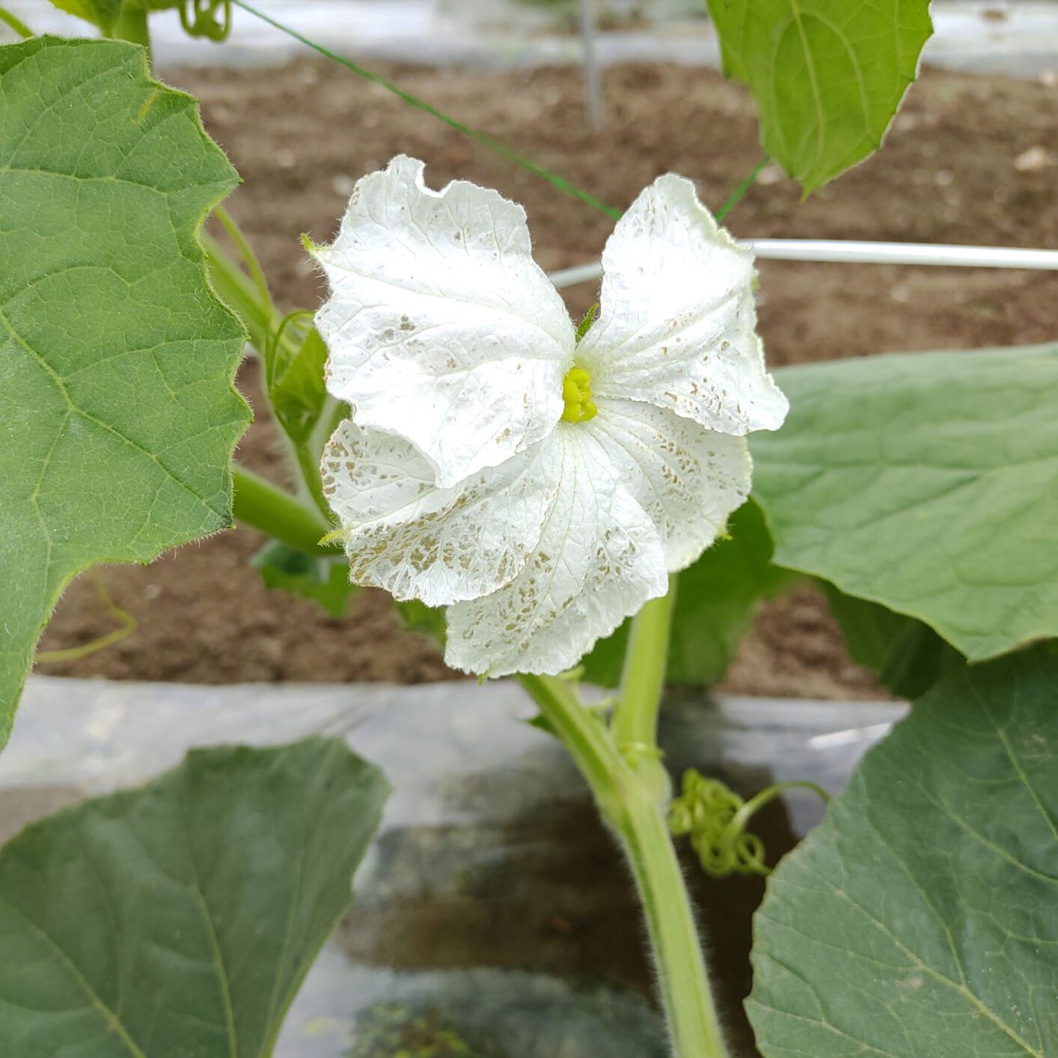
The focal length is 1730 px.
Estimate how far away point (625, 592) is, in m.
0.315
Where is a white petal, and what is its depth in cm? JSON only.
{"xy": [444, 321], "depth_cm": 29.5}
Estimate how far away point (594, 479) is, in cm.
31.3
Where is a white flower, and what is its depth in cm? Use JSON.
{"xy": [533, 411], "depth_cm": 30.1}
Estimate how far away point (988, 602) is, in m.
0.376
